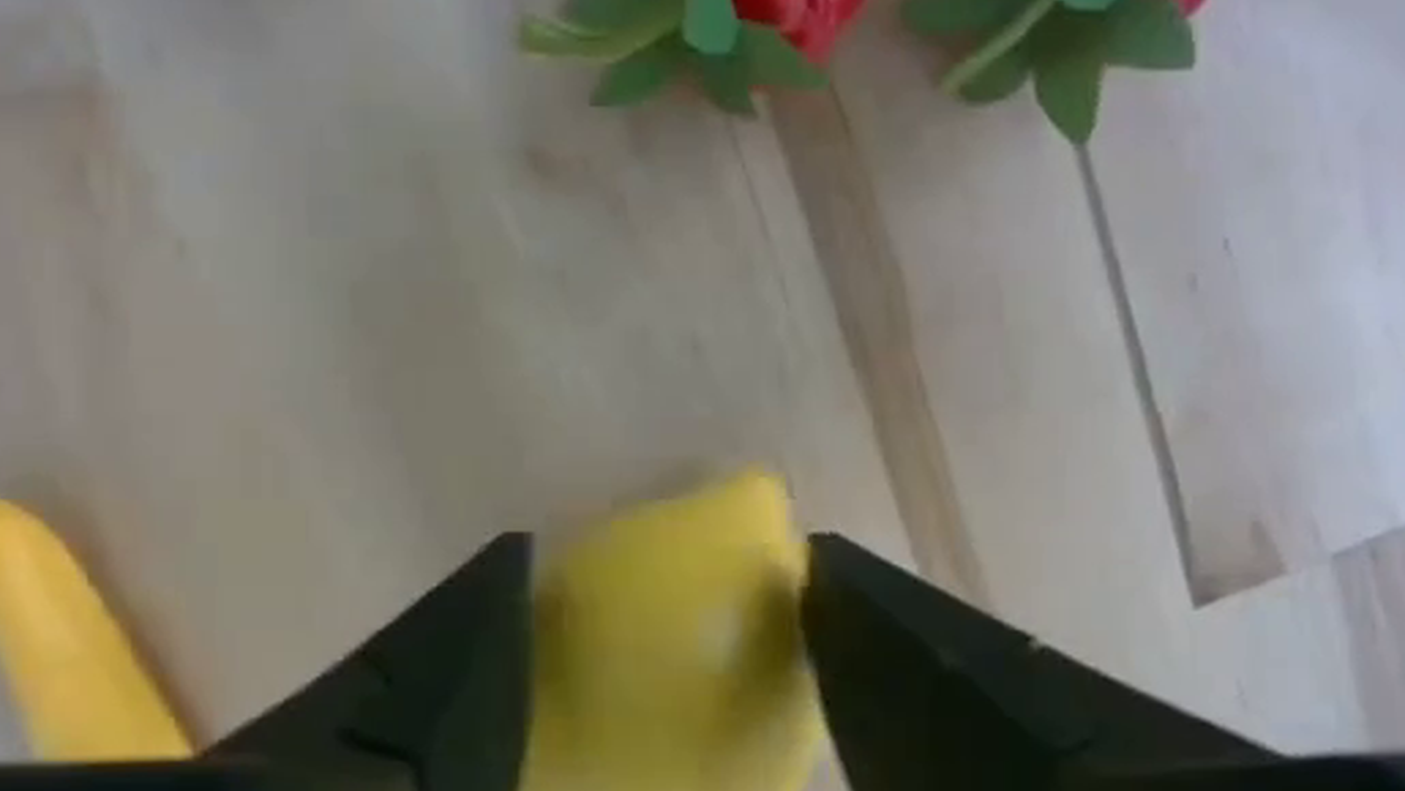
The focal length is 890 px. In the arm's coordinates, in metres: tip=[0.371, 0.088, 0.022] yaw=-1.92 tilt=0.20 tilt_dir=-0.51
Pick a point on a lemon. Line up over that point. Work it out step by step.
Lemon: at (667, 675)
Spot straight below the gripper: (694, 572)
Error right in the image ≈ -0.003 m
Error up in the image ≈ -0.011 m
Image right, in the arm's axes = (cos(yaw), sin(yaw)) = (cos(-1.92), sin(-1.92)) = (-0.342, -0.940)
Image up, in the arm's axes = (-sin(yaw), cos(yaw)) = (0.940, -0.342)
Move = error right × image right + error up × image up = -0.003 × (-0.342, -0.940) + (-0.011) × (0.940, -0.342) = (-0.009, 0.007) m
Target = tip + move = (0.371, 0.088) + (-0.009, 0.007) = (0.362, 0.095) m
Distance to move = √((-0.009)² + 0.007²) = 0.011 m
Lined up before the move (within 0.02 m)? 0.011 < 0.02, so yes
